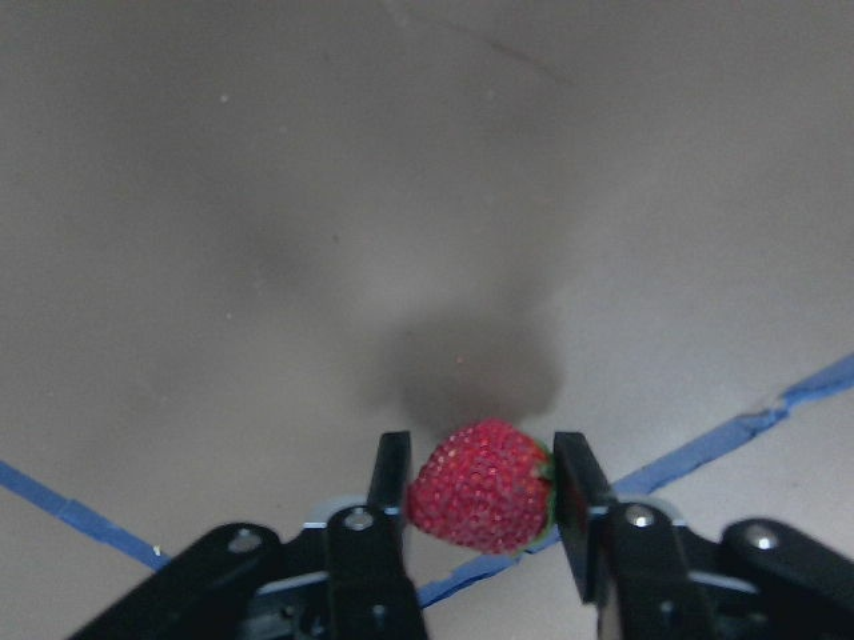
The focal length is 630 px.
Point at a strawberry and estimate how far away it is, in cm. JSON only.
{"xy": [482, 492], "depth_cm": 13.7}
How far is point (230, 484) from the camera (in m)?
0.17
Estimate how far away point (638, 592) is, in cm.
8.4
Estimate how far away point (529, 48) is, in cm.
11.2
